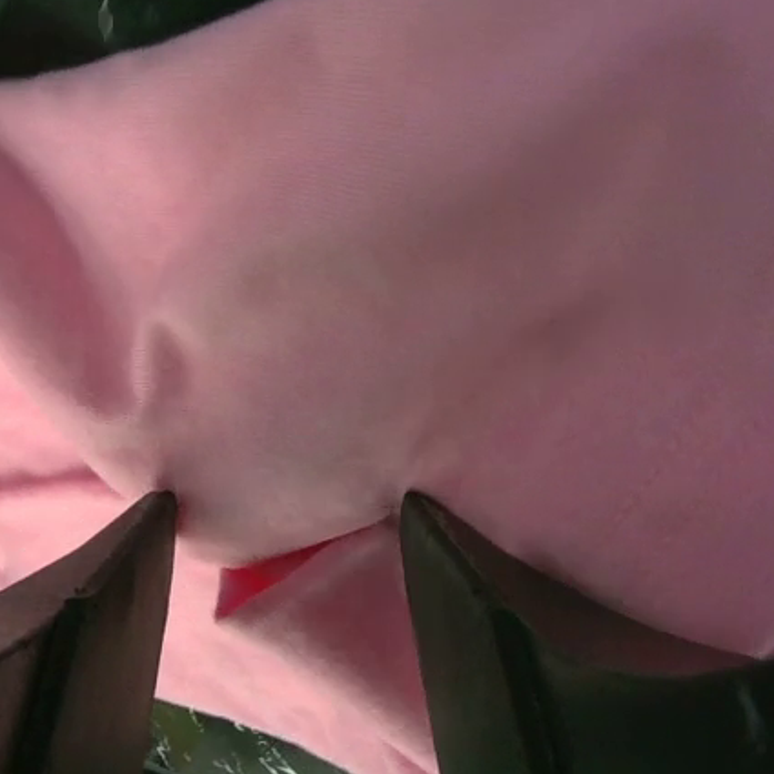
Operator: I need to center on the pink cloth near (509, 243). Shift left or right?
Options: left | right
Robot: right
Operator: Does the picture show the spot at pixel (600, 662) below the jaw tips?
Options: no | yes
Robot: yes
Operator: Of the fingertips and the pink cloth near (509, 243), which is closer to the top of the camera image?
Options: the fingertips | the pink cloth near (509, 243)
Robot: the pink cloth near (509, 243)
